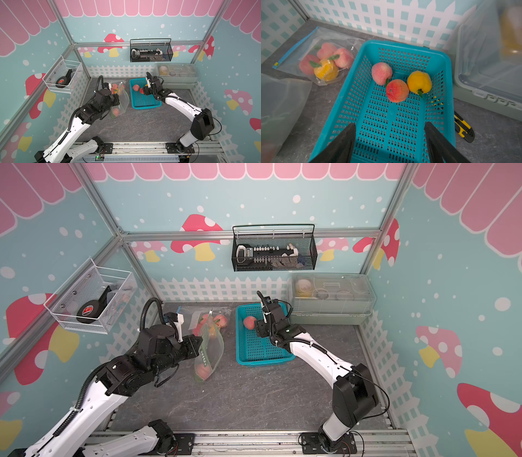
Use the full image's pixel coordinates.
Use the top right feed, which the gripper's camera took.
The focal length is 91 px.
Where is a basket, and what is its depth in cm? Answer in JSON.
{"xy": [351, 84], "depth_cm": 24.4}
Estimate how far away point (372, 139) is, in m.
0.27
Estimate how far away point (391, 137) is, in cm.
27.0
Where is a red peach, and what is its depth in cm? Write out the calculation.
Position in the image: (397, 90)
Opposite edges: (386, 93), (408, 87)
Size in the image = sqrt((408 - 386)^2 + (93 - 87)^2) = 23 px
True size ≈ 6.9 cm
Depth = focal length * true size / size in the image = 91 * 6.9 / 23 = 27.3 cm
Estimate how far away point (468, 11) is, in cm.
30.6
